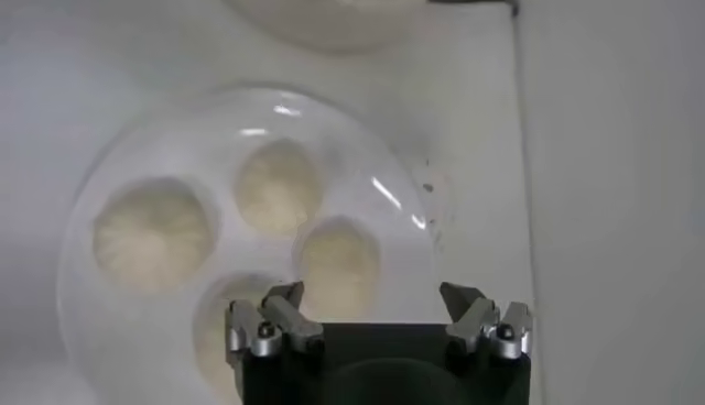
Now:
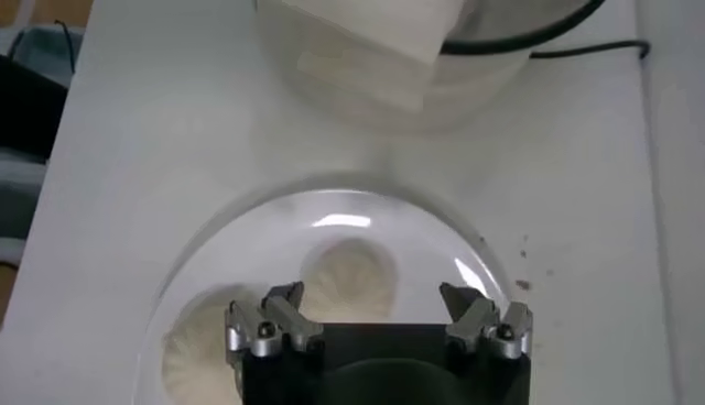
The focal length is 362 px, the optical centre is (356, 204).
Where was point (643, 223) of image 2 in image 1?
[520, 145]
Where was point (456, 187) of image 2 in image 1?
[374, 103]
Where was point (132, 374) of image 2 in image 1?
[54, 261]
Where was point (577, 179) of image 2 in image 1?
[473, 105]
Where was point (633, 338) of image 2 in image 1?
[508, 232]
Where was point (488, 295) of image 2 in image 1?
[399, 193]
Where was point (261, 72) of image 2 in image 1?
out of view
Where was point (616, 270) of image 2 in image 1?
[498, 179]
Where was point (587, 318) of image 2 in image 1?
[476, 216]
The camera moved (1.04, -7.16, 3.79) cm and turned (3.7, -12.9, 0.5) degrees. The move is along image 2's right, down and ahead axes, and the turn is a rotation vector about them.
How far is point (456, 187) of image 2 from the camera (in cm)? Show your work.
Match in image 1: (374, 103)
Lens distortion: small
With the camera's turn undone = (374, 103) rotated by (-3.7, 12.9, -0.5) degrees = (456, 124)
Disparity in y = 124 - 187 = -63 px
Pixels from centre = 124 - 204 = -80 px
Depth = (focal length * move down - pixels from centre * move ahead) / disparity = (362 * (-7.16) - (-80) * 3.79) / (-63) = (-2591.92 - (-303.2)) / (-63) = -2288.72 / (-63) = 36.3 cm
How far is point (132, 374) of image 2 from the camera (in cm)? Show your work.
Match in image 1: (54, 261)
Lens distortion: small
With the camera's turn undone = (54, 261) rotated by (-3.7, 12.9, -0.5) degrees = (170, 278)
Disparity in y = 278 - 374 = -96 px
Pixels from centre = 278 - 204 = 74 px
Depth = (focal length * move down - pixels from centre * move ahead) / disparity = (362 * (-7.16) - 74 * 3.79) / (-96) = (-2591.92 - 280.46) / (-96) = -2872.38 / (-96) = 29.9 cm
